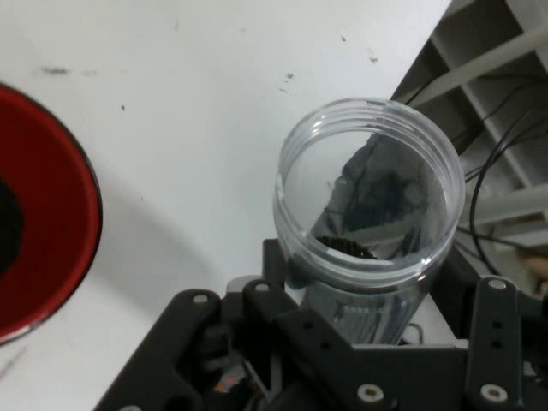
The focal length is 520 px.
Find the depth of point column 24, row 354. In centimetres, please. 33.2 cm.
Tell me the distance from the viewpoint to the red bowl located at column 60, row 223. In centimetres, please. 32.1 cm.
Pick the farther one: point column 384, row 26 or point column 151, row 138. Point column 384, row 26.
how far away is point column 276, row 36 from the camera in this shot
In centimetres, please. 50.4 cm.
